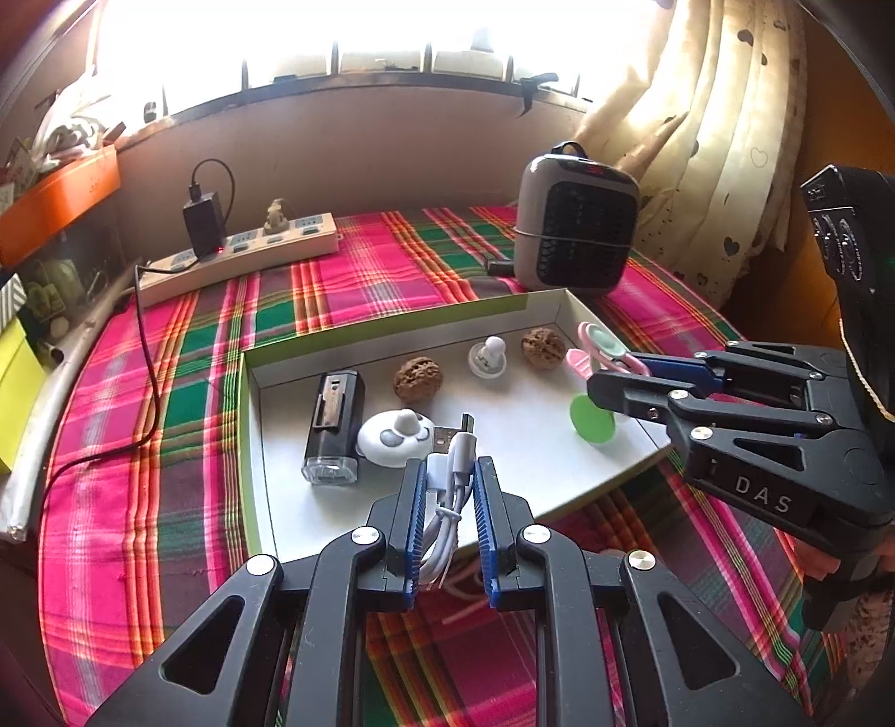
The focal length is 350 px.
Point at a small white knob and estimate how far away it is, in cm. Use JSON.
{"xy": [488, 358], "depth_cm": 21.8}
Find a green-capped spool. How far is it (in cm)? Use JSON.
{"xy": [592, 420], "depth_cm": 19.1}
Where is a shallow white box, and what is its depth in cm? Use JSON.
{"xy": [392, 330], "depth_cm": 22.1}
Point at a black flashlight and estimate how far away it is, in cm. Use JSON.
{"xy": [334, 425], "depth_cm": 16.8}
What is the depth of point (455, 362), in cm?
23.8
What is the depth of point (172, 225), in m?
0.375
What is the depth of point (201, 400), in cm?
20.0
